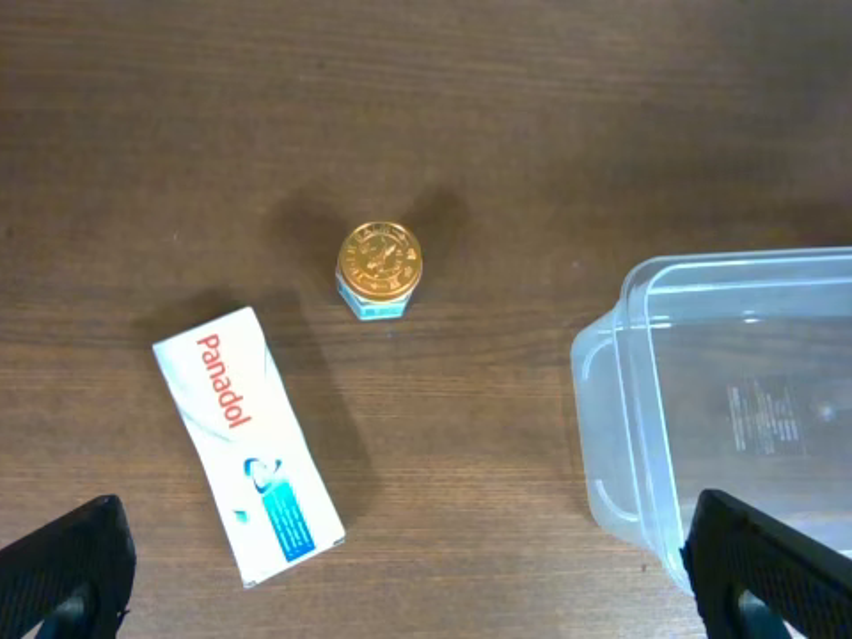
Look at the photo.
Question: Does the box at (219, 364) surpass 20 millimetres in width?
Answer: yep

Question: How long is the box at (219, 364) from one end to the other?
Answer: approx. 119 millimetres

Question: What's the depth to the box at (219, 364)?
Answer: approx. 275 millimetres

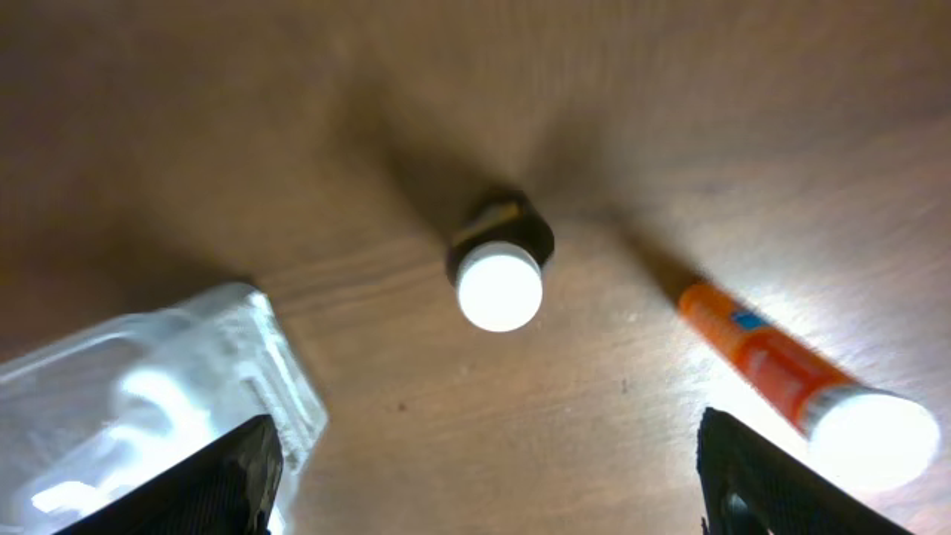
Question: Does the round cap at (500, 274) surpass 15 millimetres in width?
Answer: yep

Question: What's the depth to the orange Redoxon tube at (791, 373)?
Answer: approx. 178 millimetres

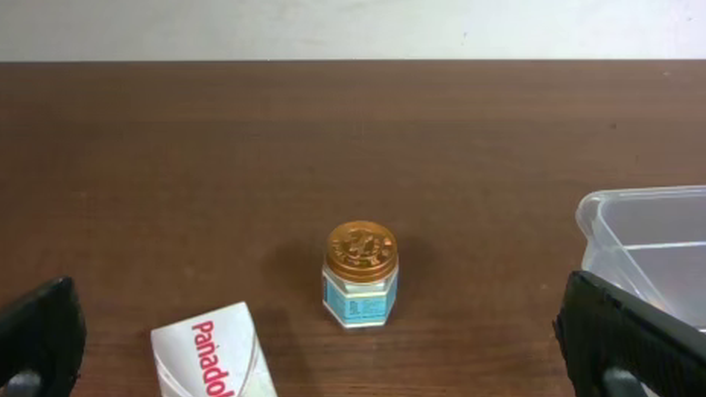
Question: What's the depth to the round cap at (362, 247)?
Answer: approx. 269 millimetres

